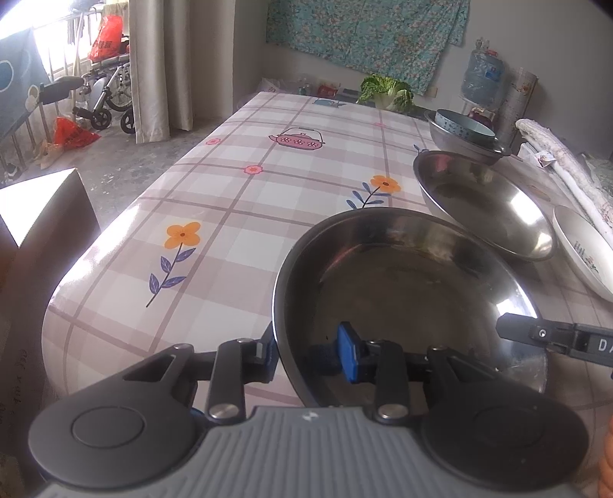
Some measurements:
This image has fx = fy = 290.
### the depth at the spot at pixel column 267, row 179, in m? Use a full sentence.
The spot at pixel column 267, row 179 appears at a camera distance of 0.288m.

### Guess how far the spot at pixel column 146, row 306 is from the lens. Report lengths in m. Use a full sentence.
Along the camera's viewing axis, the spot at pixel column 146, row 306 is 0.172m out.

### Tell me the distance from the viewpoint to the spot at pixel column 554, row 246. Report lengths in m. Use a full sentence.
The estimated depth of the spot at pixel column 554, row 246 from the camera is 0.228m.

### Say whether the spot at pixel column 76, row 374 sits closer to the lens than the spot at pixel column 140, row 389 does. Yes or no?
no

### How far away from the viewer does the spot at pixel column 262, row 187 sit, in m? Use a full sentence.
Seen from the camera, the spot at pixel column 262, row 187 lies at a depth of 0.279m.

